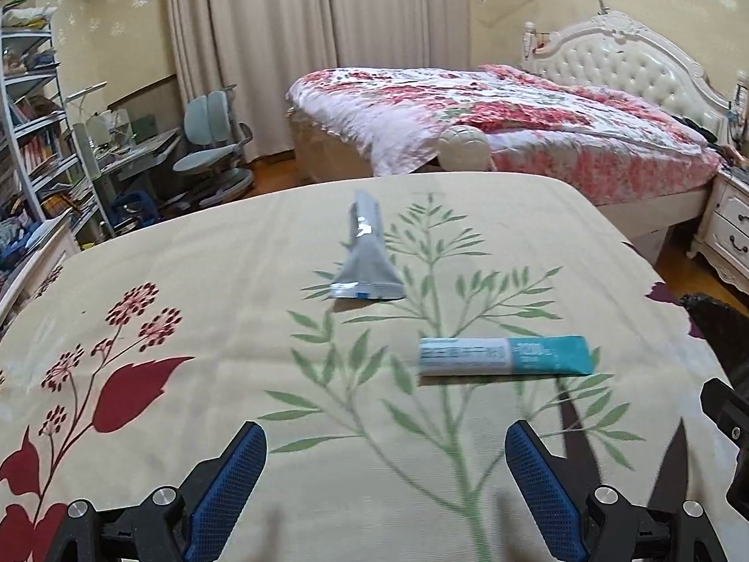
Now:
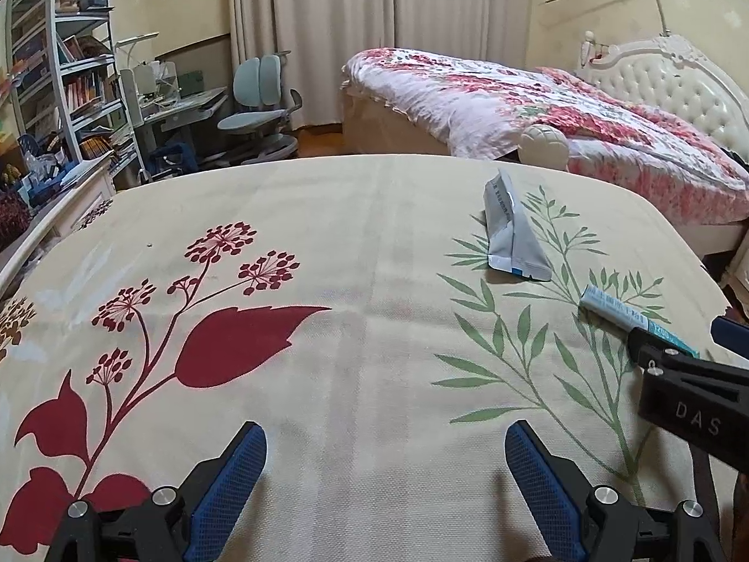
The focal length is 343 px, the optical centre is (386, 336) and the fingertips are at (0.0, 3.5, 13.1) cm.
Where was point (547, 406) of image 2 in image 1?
[367, 433]
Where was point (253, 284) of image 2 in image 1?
[146, 341]
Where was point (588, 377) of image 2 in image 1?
[423, 398]
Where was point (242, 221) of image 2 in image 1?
[149, 281]
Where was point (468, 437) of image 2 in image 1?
[279, 467]
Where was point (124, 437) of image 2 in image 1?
[61, 475]
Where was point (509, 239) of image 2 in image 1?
[353, 264]
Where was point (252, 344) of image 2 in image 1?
[139, 394]
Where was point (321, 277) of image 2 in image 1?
[194, 328]
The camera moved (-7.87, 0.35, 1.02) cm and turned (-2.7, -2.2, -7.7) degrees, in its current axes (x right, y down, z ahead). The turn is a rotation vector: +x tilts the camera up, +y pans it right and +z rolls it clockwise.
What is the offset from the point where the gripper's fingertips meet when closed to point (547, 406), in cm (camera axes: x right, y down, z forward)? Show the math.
Match in image 1: (367, 433)
Lens distortion: too large to triangulate
Depth by eye ≈ 13.6 cm
Right of the camera ≈ 7.0 cm
Down from the camera ≈ 3.1 cm
Offset = (right, down, depth) − fingertips = (7.0, 3.1, 13.6) − (0.0, 3.5, 13.1) = (7.0, -0.4, 0.5) cm
Would the fingertips close on that exact spot? no
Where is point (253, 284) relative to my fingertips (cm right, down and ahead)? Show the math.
Match in image 1: (146, 341)
Lens distortion: too large to triangulate
Depth by eye ≈ 19.2 cm
Right of the camera ≈ -8.0 cm
Down from the camera ≈ -3.1 cm
Offset = (right, down, depth) − fingertips = (-8.0, -3.1, 19.2) − (0.0, 3.5, 13.1) = (-8.0, -6.6, 6.1) cm
Would the fingertips close on that exact spot? no
